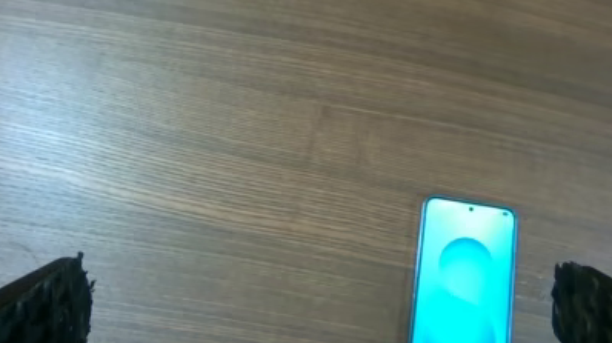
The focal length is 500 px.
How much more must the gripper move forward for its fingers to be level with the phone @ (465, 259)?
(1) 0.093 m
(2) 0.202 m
2
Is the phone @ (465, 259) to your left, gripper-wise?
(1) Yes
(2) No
2
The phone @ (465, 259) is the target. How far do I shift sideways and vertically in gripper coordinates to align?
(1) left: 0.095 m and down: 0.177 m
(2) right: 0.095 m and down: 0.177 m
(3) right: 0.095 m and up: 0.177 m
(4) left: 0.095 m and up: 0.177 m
2
